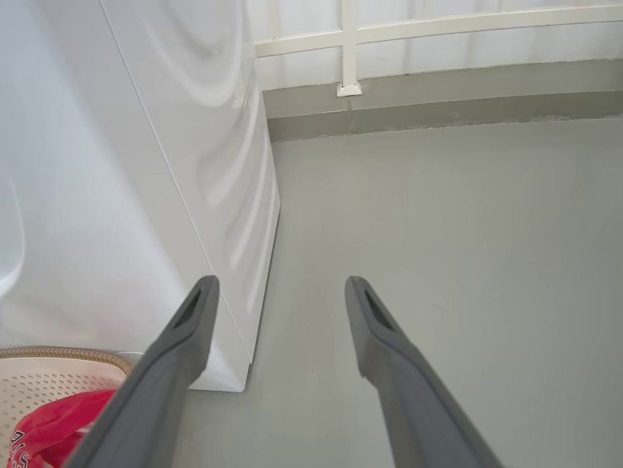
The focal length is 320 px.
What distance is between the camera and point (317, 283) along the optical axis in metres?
0.551

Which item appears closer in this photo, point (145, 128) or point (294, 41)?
point (145, 128)

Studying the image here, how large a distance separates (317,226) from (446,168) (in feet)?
1.094

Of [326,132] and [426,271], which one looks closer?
[426,271]

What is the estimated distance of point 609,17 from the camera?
2.857ft

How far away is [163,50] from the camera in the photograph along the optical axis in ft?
0.719

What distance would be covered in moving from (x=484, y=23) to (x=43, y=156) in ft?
3.526

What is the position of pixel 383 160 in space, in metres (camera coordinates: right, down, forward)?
(0.172, -0.178, 0.800)

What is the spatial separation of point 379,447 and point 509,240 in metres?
0.407

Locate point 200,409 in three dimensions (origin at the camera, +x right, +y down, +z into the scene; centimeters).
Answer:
(-15.0, 23.7, 41.2)

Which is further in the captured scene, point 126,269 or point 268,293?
point 268,293

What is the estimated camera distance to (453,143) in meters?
0.821

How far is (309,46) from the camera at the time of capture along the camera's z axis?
0.909 meters

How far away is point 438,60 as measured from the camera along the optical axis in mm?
1057

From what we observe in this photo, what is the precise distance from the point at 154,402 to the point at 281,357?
16.88 inches

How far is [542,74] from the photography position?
3.060ft

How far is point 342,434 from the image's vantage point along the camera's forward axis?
384 millimetres
